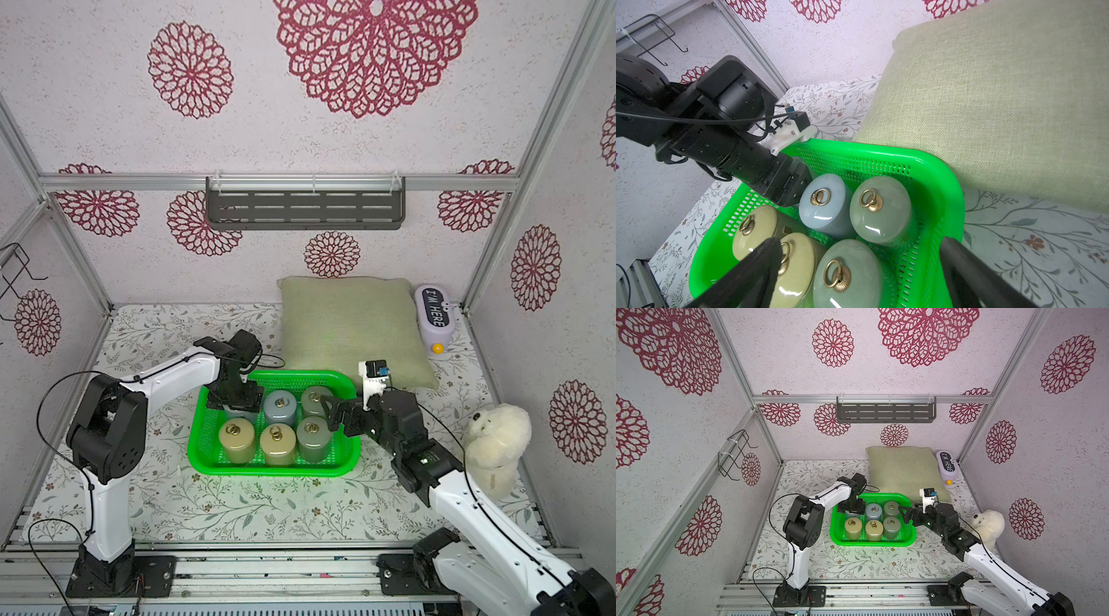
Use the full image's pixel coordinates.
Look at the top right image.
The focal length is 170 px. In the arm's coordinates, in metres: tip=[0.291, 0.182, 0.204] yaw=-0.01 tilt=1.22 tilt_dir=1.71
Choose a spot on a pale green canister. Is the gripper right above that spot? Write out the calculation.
Pale green canister: pixel (847, 275)
Going straight down, the gripper lands at: (918, 288)
Offset right in the image ~ -0.055 m
Offset up in the image ~ 0.003 m
Image right, in the arm's axes = (cos(yaw), sin(yaw)) = (cos(-0.01), sin(-0.01)) = (1.000, -0.010)
Image up, in the arm's axes = (-sin(yaw), cos(yaw)) = (0.010, 1.000)
Move = offset right * image right + offset up * image up = -0.055 * (1.000, -0.010) + 0.003 * (0.010, 1.000) = (-0.055, 0.004) m
Goal = tip + move = (0.291, 0.182) + (-0.055, 0.004) = (0.236, 0.186) m
Length of the move = sqrt((-0.055)**2 + 0.004**2) = 0.055 m
Lined up (within 0.02 m)? 0.055 >= 0.02, so no
